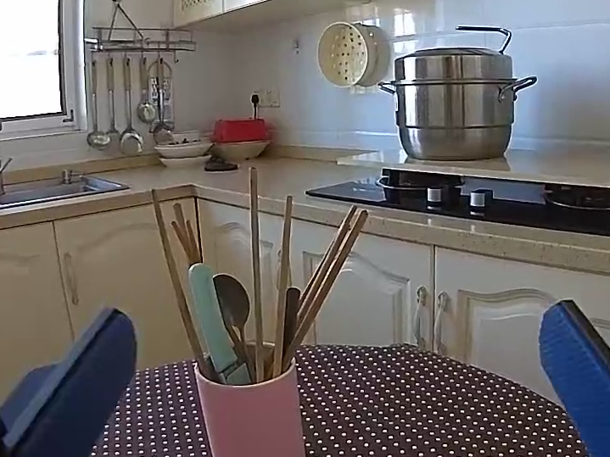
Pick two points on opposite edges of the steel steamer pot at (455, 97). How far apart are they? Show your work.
Actual size ≈ 28.7 cm
Edge pixels: (399, 133), (513, 74)
Apparent size = √((513 - 399)² + (133 - 74)²) = 128 px
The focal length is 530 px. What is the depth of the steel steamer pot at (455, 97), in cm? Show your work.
Distance = focal length · actual size / apparent size = 530 · 28.7 / 128 = 118.8 cm
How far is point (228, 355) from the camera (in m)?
0.405
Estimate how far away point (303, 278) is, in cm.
117.4
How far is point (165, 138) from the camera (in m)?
1.927
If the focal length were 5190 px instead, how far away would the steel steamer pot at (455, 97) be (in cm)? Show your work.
Distance = focal length · actual size / apparent size = 5190 · 28.7 / 128 = 1163.7 cm
